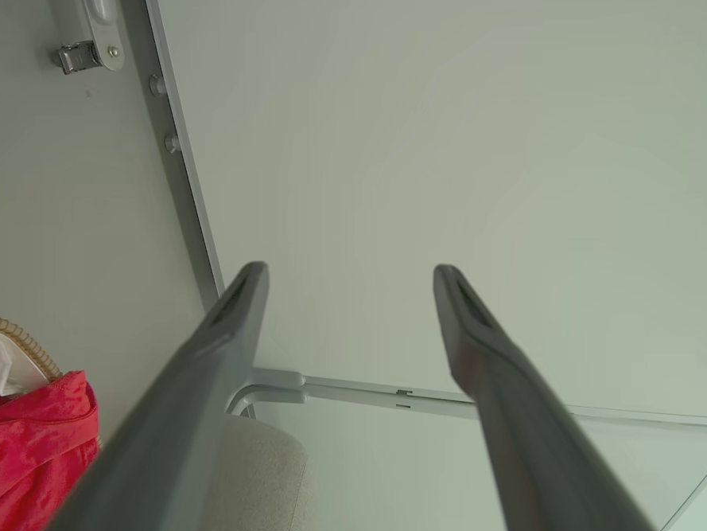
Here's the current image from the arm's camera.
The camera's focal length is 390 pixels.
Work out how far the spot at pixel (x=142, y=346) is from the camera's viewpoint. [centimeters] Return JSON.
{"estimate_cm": 65.7}

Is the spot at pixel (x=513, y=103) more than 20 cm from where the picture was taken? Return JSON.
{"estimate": true}

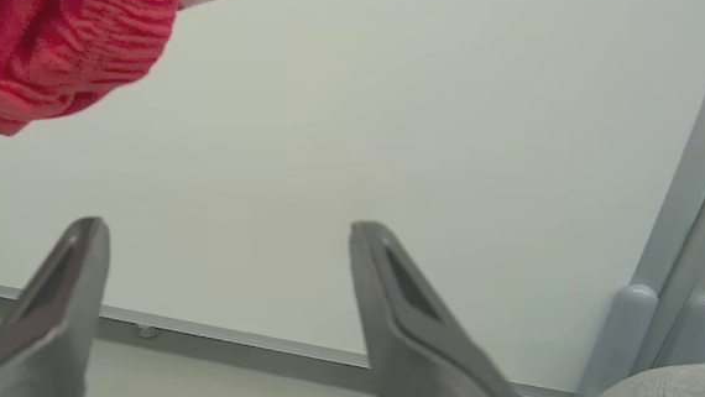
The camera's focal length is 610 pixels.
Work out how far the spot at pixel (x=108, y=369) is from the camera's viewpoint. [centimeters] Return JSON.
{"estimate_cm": 71.5}

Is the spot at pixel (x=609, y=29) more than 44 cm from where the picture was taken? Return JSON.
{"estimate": true}

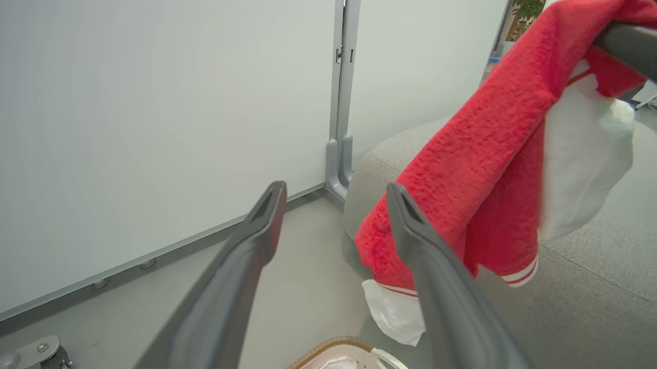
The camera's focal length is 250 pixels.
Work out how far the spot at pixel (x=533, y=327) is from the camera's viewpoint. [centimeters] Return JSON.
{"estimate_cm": 32.1}

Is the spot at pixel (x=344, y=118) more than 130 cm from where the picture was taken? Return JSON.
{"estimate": false}

